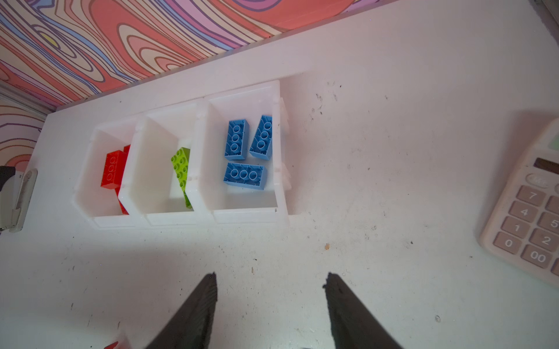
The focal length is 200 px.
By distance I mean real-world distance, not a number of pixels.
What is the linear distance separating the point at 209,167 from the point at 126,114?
1.175 feet

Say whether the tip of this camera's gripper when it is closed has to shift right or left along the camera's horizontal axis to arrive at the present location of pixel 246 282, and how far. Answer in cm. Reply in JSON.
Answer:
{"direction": "left", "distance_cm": 3.0}

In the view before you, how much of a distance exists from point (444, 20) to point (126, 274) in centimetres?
65.6

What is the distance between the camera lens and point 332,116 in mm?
316

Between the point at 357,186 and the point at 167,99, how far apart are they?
1.443 ft

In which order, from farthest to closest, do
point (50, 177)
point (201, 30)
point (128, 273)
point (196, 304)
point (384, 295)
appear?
point (50, 177) > point (201, 30) > point (128, 273) > point (384, 295) > point (196, 304)

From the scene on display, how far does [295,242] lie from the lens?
275 millimetres

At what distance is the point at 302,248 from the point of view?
0.270 meters

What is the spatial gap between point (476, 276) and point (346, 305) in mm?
244

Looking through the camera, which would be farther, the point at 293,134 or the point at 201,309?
the point at 293,134

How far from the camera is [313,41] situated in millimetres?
377

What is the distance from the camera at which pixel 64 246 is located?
0.412 meters

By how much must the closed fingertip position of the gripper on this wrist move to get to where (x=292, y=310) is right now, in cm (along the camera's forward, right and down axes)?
(15.7, 3.2, 11.4)

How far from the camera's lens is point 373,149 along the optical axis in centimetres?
28.1

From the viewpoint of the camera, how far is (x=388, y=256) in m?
0.238

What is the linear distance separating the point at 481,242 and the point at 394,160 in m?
0.117

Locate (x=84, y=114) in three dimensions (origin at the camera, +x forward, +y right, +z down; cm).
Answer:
(54.5, -51.0, -15.3)

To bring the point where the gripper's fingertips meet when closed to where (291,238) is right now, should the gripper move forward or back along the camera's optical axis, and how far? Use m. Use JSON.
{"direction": "forward", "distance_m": 0.184}

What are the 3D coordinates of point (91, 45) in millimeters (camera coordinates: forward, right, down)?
(459, -413, -281)

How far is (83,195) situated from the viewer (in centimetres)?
33.9

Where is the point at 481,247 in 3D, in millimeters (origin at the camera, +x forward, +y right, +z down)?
(214, 234, 77)

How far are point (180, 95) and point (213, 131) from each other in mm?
215

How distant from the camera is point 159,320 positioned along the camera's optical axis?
30.0 centimetres

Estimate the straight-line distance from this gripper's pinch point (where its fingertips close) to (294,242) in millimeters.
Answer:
189

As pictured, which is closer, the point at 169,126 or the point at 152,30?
the point at 169,126

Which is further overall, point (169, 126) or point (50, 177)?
point (50, 177)

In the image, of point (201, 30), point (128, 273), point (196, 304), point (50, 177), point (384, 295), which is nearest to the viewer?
point (196, 304)
